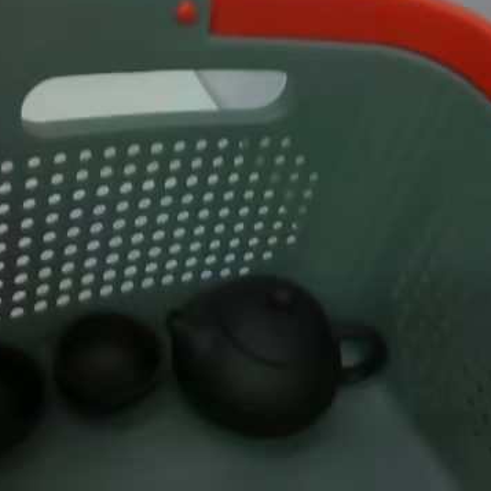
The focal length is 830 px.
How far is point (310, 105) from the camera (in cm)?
35.2
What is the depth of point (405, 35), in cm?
34.2
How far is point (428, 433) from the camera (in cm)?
40.2
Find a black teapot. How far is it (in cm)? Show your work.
Location: (262, 369)
Edges: (219, 286), (321, 414)
Size in the image = √((321 − 219)² + (414 − 286)²) = 164 px
True size ≈ 7.6 cm
Distance from the camera = focal length × true size / size in the image = 830 × 7.6 / 164 = 38.5 cm
